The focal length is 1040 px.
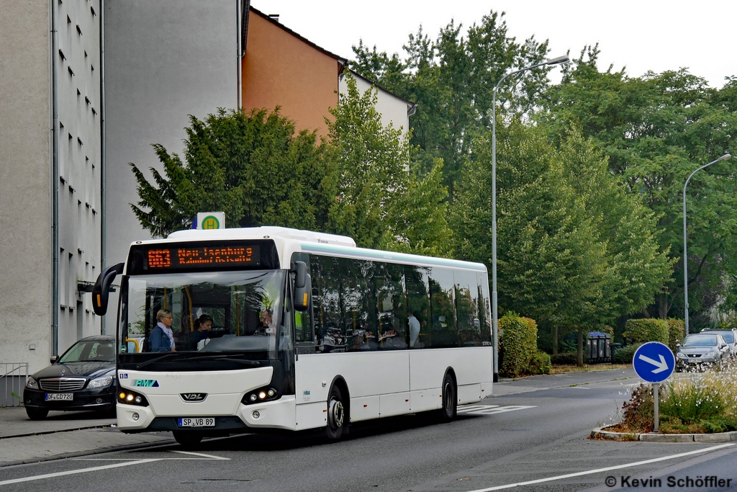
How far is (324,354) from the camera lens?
1470 cm

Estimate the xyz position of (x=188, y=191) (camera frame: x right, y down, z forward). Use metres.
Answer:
(-4.66, -1.39, 26.77)

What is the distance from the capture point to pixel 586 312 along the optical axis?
3969cm

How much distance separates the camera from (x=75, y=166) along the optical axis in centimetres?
3048

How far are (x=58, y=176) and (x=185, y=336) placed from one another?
1291 centimetres

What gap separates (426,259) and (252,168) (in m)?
9.19

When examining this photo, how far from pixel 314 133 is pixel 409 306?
11.5 meters

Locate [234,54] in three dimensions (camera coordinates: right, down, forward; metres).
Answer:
(-5.04, -7.19, 38.91)

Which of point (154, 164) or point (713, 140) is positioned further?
point (713, 140)

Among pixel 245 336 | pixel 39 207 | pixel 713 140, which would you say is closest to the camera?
pixel 245 336

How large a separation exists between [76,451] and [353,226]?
1562cm

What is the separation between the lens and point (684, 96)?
197 ft

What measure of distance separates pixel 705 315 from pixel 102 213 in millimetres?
43610

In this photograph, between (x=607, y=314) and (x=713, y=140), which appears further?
(x=713, y=140)

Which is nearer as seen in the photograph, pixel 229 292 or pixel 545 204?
pixel 229 292

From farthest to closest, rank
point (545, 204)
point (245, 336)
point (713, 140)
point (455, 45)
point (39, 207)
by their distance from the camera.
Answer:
point (455, 45), point (713, 140), point (545, 204), point (39, 207), point (245, 336)

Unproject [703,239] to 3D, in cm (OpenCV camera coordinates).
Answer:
(1865, -36, 5769)

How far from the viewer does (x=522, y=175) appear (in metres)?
39.6

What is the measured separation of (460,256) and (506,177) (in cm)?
354

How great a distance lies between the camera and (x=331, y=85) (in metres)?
46.6

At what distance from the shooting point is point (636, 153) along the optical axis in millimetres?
57812

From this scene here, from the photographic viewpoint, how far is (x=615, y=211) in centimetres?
4847

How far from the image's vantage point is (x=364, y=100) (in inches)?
1421
